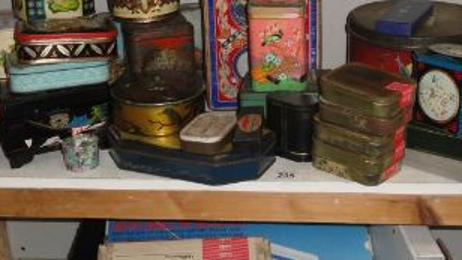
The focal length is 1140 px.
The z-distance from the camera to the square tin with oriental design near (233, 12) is 1.9 metres.
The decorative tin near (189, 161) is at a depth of 1.7 metres.
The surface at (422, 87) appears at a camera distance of 1.7 metres.
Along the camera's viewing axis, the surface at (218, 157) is 1.7 metres out.
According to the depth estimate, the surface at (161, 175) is 1.7 metres from the camera.
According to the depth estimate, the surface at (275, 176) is 1.7 metres from the camera.
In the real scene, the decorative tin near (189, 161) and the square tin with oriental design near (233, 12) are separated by 0.3 metres, point to point.
